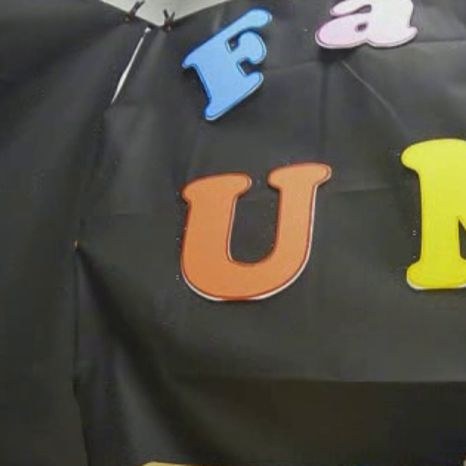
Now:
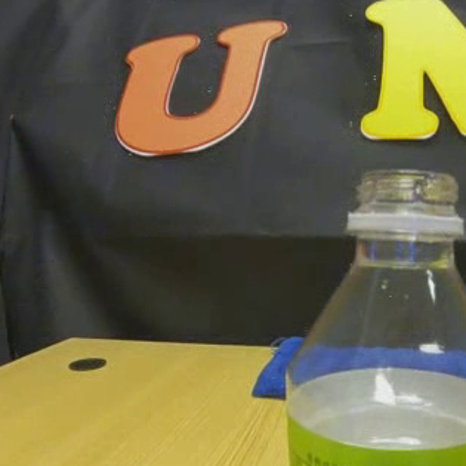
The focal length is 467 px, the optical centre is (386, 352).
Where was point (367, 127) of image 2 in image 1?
[412, 278]
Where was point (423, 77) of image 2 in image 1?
[458, 225]
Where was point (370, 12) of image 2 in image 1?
[405, 157]
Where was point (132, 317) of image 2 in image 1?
[212, 449]
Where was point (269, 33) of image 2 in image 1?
[316, 177]
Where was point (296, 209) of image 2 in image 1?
[357, 356]
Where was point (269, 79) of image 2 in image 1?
[321, 227]
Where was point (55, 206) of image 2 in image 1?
[127, 338]
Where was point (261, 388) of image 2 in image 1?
out of view
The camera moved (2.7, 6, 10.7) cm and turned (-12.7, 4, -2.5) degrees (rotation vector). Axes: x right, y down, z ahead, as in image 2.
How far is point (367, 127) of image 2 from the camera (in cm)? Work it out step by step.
Match in image 1: (412, 278)
Lens distortion: too large to triangulate
Depth by eye ≈ 55.9 cm
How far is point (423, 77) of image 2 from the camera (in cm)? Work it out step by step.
Match in image 1: (458, 225)
Lens distortion: too large to triangulate
Depth by eye ≈ 53.3 cm
